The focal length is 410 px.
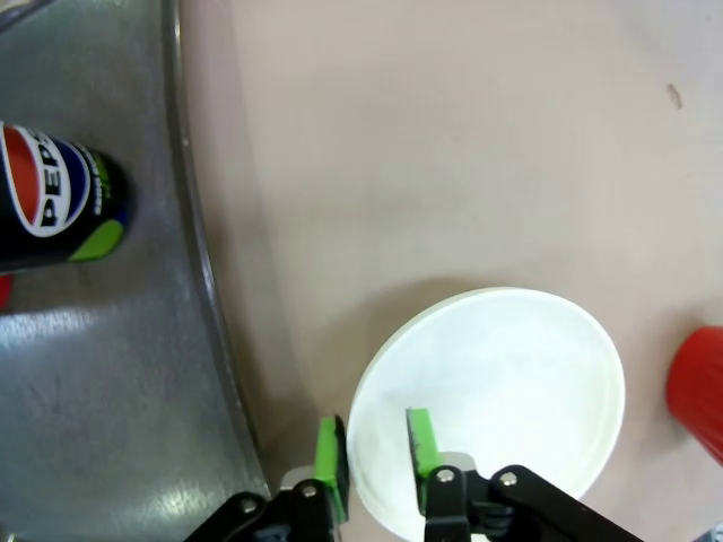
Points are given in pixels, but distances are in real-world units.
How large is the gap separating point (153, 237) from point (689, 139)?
0.33m

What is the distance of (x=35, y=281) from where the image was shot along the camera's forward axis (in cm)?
15.5

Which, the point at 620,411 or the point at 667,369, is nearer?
the point at 620,411

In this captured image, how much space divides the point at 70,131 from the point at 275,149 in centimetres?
9.8

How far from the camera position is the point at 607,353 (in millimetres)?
151

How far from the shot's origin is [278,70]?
0.546 ft

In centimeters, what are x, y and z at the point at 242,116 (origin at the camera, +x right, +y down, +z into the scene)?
(-4.9, -7.2, 16.7)

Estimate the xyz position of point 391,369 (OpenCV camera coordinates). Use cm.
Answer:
(1.4, 3.3, 14.9)

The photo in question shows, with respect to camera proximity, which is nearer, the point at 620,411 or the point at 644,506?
the point at 620,411

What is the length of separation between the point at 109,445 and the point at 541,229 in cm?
24.5

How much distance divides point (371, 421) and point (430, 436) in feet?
0.12

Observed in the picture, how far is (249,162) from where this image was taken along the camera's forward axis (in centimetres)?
17.0

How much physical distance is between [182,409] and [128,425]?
0.03m

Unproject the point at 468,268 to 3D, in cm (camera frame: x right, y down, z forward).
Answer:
(5.5, -0.6, 18.9)

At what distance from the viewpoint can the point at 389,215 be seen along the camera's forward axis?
181 millimetres

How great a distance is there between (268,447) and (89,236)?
0.12 metres

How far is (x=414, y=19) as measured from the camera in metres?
0.17

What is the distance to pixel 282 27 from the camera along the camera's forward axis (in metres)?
0.16

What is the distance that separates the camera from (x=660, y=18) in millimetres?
190

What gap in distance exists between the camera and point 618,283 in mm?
204

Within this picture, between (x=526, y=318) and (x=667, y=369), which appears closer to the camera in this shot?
(x=526, y=318)
